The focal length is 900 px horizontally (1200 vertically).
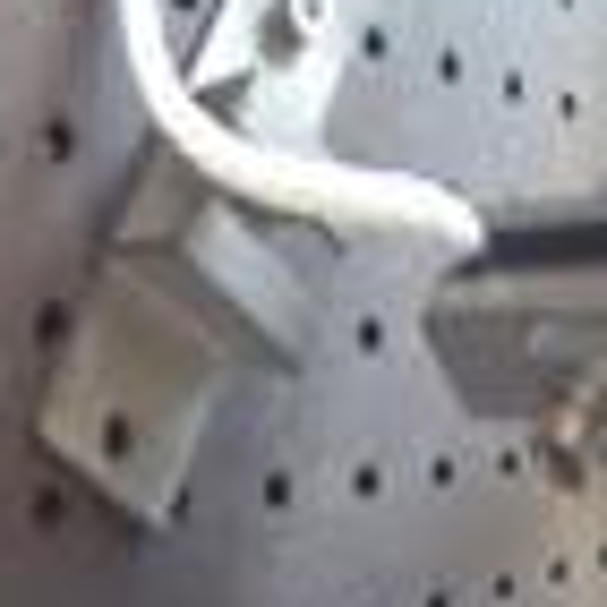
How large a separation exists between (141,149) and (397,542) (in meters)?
0.091

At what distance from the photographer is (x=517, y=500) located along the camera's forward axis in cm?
23.1

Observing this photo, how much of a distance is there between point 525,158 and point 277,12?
8.4cm

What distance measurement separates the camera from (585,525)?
0.251 metres

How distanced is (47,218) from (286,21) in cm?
5.8

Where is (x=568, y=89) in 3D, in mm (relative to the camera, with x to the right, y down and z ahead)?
(75, -45, 245)

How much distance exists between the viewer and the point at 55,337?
162 mm

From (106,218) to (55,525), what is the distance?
0.043m

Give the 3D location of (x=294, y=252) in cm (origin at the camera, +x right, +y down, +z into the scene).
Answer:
(-0.2, -0.8, 18.2)

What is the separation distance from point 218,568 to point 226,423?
2.2 centimetres

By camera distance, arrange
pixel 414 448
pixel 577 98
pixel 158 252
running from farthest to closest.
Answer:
pixel 577 98, pixel 414 448, pixel 158 252

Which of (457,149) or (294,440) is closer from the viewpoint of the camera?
(294,440)

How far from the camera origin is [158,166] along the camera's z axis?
157 mm

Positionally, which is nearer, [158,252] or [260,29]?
[158,252]

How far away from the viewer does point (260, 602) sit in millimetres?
181

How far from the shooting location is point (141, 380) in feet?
0.527

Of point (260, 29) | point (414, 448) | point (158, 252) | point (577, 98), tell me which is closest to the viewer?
point (158, 252)

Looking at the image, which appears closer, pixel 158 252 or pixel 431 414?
pixel 158 252

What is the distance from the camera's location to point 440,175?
21.2 centimetres

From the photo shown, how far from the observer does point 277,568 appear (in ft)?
0.603

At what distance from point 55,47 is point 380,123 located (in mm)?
78

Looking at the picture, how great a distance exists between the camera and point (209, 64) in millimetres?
170

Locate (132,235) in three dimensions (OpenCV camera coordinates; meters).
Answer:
(-0.029, -0.009, 0.153)
